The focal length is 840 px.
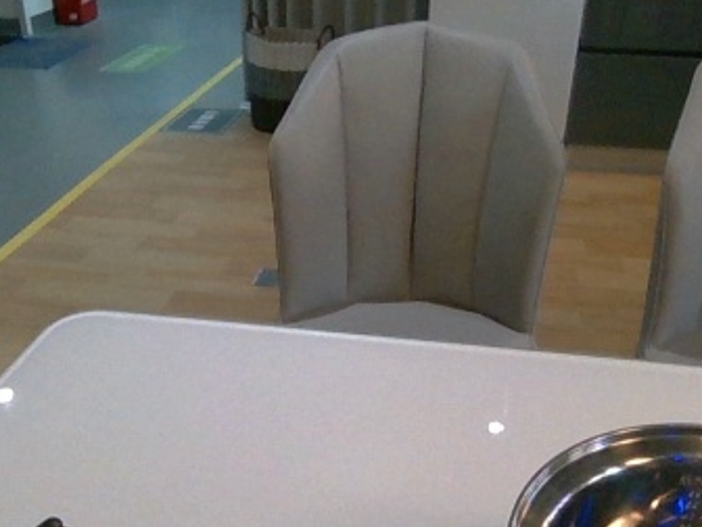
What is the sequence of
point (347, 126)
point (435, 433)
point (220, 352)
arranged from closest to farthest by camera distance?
point (435, 433) < point (220, 352) < point (347, 126)

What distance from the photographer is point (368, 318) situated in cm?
149.3

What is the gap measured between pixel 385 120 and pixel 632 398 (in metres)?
0.797

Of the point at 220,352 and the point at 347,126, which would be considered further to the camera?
the point at 347,126

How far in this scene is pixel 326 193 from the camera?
1446 millimetres

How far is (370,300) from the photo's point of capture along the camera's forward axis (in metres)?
1.560

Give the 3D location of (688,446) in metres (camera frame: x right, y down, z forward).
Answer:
(0.185, 0.100, 0.450)

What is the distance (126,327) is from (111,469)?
0.235 metres

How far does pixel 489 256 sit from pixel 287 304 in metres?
0.363

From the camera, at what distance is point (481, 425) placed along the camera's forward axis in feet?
2.334

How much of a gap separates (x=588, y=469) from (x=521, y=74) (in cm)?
100.2

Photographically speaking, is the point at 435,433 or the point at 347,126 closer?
the point at 435,433

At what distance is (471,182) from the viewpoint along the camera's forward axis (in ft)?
4.728

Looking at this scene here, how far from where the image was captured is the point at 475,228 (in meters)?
1.469

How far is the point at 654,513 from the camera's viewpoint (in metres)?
0.452

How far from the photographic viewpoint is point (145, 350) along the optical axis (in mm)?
821

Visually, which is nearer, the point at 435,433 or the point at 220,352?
the point at 435,433

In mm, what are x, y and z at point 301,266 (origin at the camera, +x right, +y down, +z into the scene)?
(-86, 8, 1466)

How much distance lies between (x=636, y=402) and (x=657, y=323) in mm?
709

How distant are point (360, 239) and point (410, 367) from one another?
728 mm

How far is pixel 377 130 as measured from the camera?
4.722 ft

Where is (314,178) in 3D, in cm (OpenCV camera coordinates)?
(-6.1, -13.8, 142.4)

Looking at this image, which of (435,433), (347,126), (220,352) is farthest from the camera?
(347,126)
